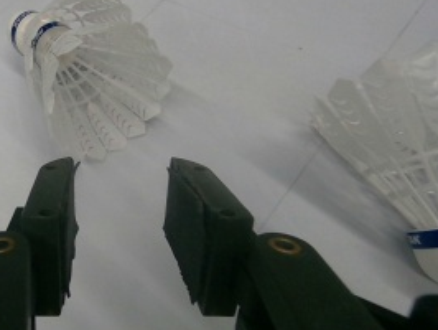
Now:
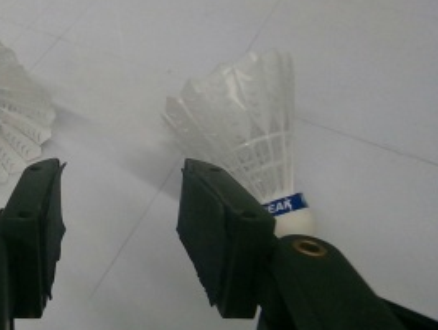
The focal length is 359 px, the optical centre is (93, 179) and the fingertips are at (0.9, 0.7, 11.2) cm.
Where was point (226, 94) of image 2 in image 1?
[433, 83]
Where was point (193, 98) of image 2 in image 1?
[380, 84]
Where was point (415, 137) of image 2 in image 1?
out of view
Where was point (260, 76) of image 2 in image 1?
out of view
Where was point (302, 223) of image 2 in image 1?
out of view
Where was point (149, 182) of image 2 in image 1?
[276, 178]
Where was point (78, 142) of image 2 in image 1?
[189, 123]
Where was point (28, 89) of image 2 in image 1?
[141, 55]
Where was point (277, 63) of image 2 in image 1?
out of view
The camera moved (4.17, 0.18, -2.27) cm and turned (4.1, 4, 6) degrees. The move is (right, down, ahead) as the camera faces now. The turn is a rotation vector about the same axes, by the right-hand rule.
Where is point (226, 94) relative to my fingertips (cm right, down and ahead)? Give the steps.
Same point in image 1: (433, 83)
Lens distortion: small
Without the rotation = (433, 83) rotated by (-4.1, -4, -6) degrees = (373, 84)
Shift in x = 373 − 226 = 147 px
Pixels from centre = 373 − 93 = 280 px
Depth = (focal length × move right − pixels from centre × move ahead) / shift = (359 × 4.17 − 280 × (-2.27)) / 147 = (1497.03 − (-635.6)) / 147 = 2132.63 / 147 = 14.5 cm
Right of the camera = (x − centre x) × depth / focal length = (226 − 93) × 14.5 / 359 = 5.4 cm
Down from the camera = (y − centre y) × depth / focal length = (94 − 179) × 14.5 / 359 = -3.4 cm
Offset = (right, down, depth) − fingertips = (5.4, -3.4, 14.5) − (0.9, 0.7, 11.2) = (4.5, -4.1, 3.3) cm
Would the fingertips close on that exact spot? no
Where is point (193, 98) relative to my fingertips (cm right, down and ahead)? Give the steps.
Same point in image 1: (380, 84)
Lens distortion: small
Without the rotation = (380, 84) rotated by (-4.1, -4, -6) degrees = (327, 89)
Shift in x = 327 − 193 = 134 px
Pixels from centre = 327 − 93 = 234 px
Depth = (focal length × move right − pixels from centre × move ahead) / shift = (359 × 4.17 − 234 × (-2.27)) / 134 = (1497.03 − (-531.18)) / 134 = 2028.21 / 134 = 15.1 cm
Right of the camera = (x − centre x) × depth / focal length = (193 − 93) × 15.1 / 359 = 4.2 cm
Down from the camera = (y − centre y) × depth / focal length = (98 − 179) × 15.1 / 359 = -3.4 cm
Offset = (right, down, depth) − fingertips = (4.2, -3.4, 15.1) − (0.9, 0.7, 11.2) = (3.3, -4.1, 3.9) cm
Would the fingertips close on that exact spot? no
